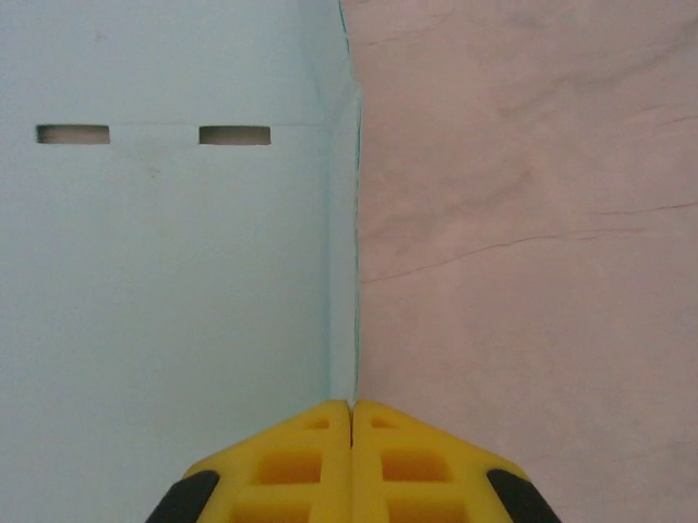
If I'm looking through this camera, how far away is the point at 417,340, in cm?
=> 13.6 cm.
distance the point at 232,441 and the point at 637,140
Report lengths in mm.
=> 167 mm.
